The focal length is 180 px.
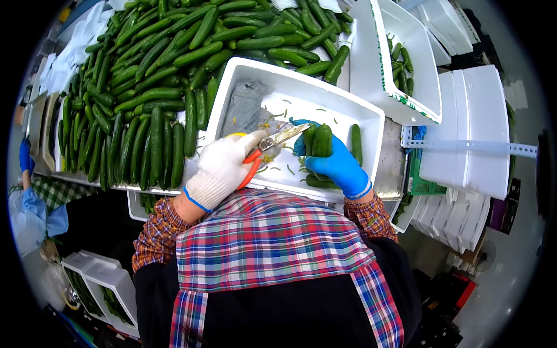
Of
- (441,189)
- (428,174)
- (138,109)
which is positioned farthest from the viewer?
(441,189)

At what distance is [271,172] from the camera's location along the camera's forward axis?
1.529 feet

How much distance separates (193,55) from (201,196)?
1.107 ft

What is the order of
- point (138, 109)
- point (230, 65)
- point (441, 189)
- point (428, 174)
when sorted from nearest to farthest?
point (230, 65)
point (138, 109)
point (428, 174)
point (441, 189)

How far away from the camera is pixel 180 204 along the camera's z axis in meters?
0.258

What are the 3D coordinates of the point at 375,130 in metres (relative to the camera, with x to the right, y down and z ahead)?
(0.265, -0.123, 0.426)

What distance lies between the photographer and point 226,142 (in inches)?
10.33

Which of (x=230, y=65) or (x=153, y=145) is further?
(x=153, y=145)

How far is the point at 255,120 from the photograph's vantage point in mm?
401

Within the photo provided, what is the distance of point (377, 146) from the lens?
41.9 cm

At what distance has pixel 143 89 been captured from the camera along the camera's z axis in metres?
0.334

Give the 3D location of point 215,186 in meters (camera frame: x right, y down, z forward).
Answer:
(-0.094, 0.017, 0.256)

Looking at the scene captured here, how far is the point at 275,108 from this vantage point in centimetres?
45.2

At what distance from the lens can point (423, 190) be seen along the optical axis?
1.950 ft

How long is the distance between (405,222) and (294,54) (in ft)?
4.622

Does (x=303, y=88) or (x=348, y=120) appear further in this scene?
(x=348, y=120)

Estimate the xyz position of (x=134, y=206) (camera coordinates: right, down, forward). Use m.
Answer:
(-0.859, 0.184, 0.798)

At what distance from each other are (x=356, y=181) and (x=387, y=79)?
283mm

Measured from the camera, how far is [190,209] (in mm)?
256

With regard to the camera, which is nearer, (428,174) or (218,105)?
(218,105)

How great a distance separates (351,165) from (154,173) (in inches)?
17.74

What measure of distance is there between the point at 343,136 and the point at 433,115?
318 millimetres

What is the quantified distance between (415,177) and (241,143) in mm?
672
